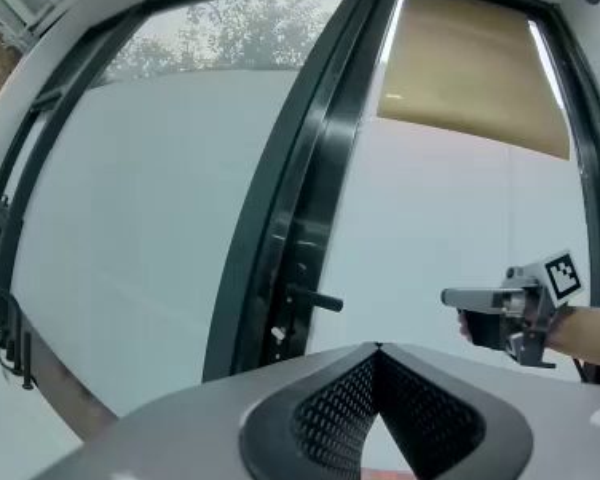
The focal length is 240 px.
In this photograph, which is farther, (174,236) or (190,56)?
(190,56)

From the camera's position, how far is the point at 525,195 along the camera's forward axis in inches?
18.38

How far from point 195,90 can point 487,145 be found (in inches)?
39.95

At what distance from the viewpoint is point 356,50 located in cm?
60.7

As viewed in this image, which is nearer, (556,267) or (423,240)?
(556,267)

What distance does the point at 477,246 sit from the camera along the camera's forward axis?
48.8 centimetres

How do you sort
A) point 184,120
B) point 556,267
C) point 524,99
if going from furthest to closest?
point 184,120 → point 524,99 → point 556,267

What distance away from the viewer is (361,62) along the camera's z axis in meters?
0.601

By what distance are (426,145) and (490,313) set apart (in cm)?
50.0

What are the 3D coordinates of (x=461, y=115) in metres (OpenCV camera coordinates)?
(0.399, -0.331, 0.480)

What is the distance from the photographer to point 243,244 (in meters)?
0.503

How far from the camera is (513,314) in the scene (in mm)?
216

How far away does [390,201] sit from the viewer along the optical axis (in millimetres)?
564

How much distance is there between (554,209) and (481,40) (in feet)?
2.033

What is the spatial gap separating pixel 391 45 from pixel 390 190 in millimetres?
487

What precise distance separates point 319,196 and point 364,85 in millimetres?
357

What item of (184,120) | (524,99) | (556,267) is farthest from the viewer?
(184,120)

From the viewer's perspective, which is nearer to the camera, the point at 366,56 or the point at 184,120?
the point at 366,56

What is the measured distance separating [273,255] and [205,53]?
970 millimetres

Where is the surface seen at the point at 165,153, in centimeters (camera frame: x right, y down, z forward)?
(-46.2, -27.7, 78.4)

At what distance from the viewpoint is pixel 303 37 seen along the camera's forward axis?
72.7cm

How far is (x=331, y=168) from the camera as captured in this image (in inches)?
21.53

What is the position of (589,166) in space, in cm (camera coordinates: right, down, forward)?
(81.4, -22.0, 35.2)
